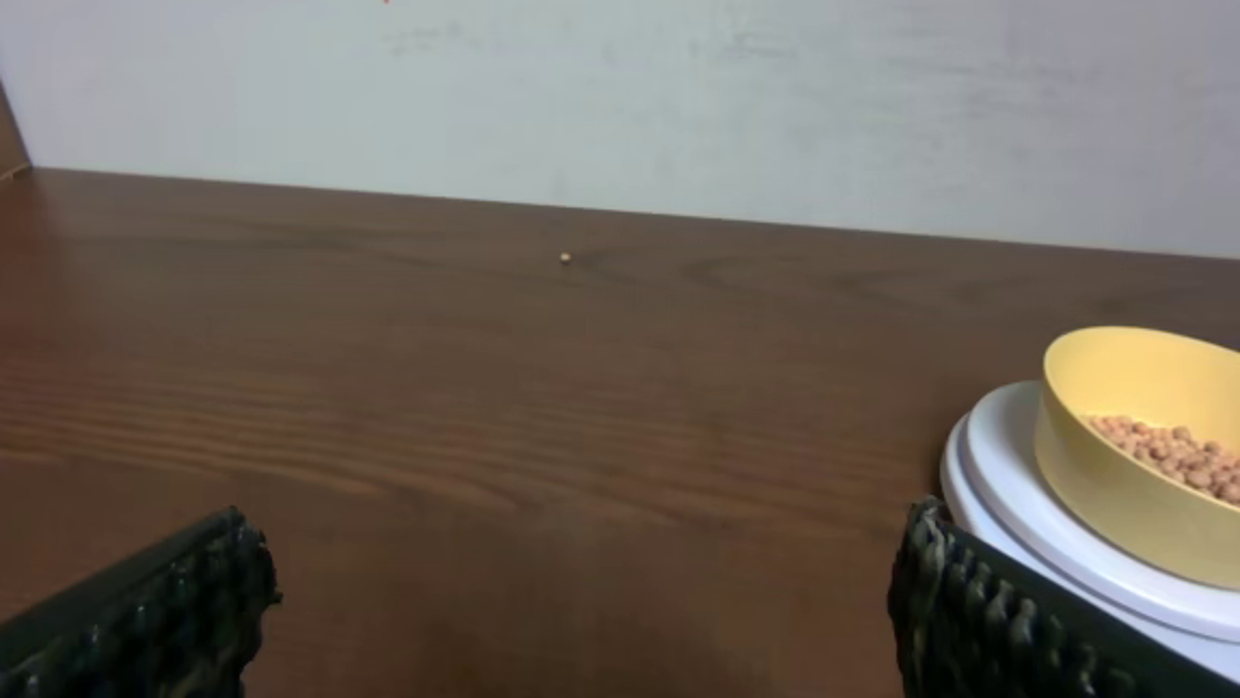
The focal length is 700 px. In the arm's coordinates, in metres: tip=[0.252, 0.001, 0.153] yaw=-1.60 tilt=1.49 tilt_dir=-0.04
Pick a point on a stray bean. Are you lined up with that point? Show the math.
Stray bean: pixel (567, 260)
Spot straight below the gripper: below the picture
Offset right in the picture ≈ -0.007 m
Offset up in the picture ≈ 0.407 m
Picture right, in the arm's axes = (cos(yaw), sin(yaw)) = (cos(-1.60), sin(-1.60)) = (-0.029, -1.000)
Picture up, in the arm's axes = (-sin(yaw), cos(yaw)) = (1.000, -0.029)
Move = offset right · picture right + offset up · picture up = -0.007 · (-0.029, -1.000) + 0.407 · (1.000, -0.029) = (0.407, -0.005) m
New position = tip + move = (0.252, 0.001) + (0.407, -0.005) = (0.659, -0.004) m
Distance to move = √(0.407² + (-0.005)²) = 0.407 m
Lined up (within 0.02 m)? 0.407 ≥ 0.02, so no
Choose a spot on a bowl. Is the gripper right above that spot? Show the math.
Bowl: pixel (1128, 461)
Spot straight below the gripper: below the picture
Offset right in the picture ≈ 0.193 m
Offset up in the picture ≈ 0.116 m
Picture right, in the arm's axes = (cos(yaw), sin(yaw)) = (cos(-1.60), sin(-1.60)) = (-0.029, -1.000)
Picture up, in the arm's axes = (-sin(yaw), cos(yaw)) = (1.000, -0.029)
Move = offset right · picture right + offset up · picture up = 0.193 · (-0.029, -1.000) + 0.116 · (1.000, -0.029) = (0.110, -0.196) m
New position = tip + move = (0.252, 0.001) + (0.110, -0.196) = (0.362, -0.195) m
Distance to move = √(0.110² + (-0.196)²) = 0.225 m
Lined up (within 0.02 m)? 0.225 ≥ 0.02, so no
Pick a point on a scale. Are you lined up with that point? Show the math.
Scale: pixel (1027, 500)
Spot straight below the gripper: below the picture
Offset right in the picture ≈ 0.186 m
Offset up in the picture ≈ 0.140 m
Picture right, in the arm's axes = (cos(yaw), sin(yaw)) = (cos(-1.60), sin(-1.60)) = (-0.029, -1.000)
Picture up, in the arm's axes = (-sin(yaw), cos(yaw)) = (1.000, -0.029)
Move = offset right · picture right + offset up · picture up = 0.186 · (-0.029, -1.000) + 0.140 · (1.000, -0.029) = (0.135, -0.190) m
New position = tip + move = (0.252, 0.001) + (0.135, -0.190) = (0.387, -0.189) m
Distance to move = √(0.135² + (-0.190)²) = 0.233 m
Lined up (within 0.02 m)? 0.233 ≥ 0.02, so no
